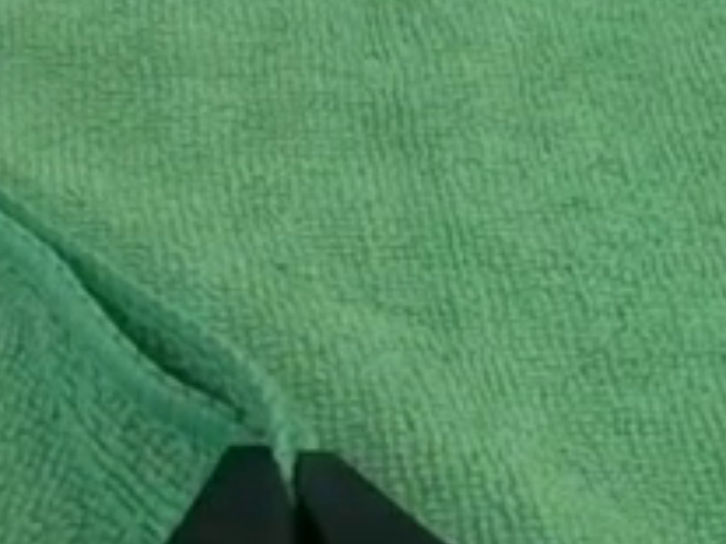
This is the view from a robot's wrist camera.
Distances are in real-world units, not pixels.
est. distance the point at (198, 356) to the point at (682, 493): 0.07 m
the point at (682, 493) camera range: 0.17 m
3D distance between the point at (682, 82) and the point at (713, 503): 0.08 m
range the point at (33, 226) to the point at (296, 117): 0.05 m
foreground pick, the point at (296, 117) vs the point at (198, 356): the point at (198, 356)
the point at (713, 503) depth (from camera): 0.17 m
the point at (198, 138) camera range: 0.19 m
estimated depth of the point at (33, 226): 0.17 m
